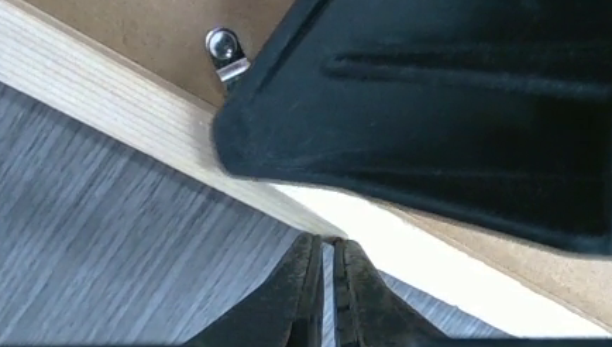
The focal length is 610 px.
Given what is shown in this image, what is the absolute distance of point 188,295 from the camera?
0.164m

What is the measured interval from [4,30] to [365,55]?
0.233 ft

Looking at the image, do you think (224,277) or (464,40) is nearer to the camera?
(464,40)

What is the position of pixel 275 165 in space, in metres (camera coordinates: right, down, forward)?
(-0.006, -0.002, 0.120)

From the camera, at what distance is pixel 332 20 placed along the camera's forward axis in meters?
0.100

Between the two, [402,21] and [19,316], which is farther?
[19,316]

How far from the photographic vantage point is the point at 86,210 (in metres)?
0.149

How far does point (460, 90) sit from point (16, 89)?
0.097 metres

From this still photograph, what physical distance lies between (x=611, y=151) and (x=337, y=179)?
0.159ft

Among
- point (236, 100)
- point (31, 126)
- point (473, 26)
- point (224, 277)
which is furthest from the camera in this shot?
point (224, 277)

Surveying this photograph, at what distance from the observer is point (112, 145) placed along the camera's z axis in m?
0.146

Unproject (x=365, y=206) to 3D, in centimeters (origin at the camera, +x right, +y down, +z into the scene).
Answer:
(1.6, 0.8, 15.5)

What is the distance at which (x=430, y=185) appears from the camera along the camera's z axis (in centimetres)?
10.5

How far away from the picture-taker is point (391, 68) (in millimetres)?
98

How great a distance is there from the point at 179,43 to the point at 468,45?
68mm

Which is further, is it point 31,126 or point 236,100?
point 31,126

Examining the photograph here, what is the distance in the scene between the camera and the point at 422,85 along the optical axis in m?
0.100

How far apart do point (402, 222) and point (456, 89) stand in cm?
6.8

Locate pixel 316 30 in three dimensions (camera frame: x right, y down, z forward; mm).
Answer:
(2, -24, 102)

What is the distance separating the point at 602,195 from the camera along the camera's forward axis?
0.087 m

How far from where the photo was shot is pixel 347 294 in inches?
4.03

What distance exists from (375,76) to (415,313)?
3.9 centimetres

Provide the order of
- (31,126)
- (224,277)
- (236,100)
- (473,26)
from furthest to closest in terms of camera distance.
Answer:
(224,277)
(31,126)
(236,100)
(473,26)
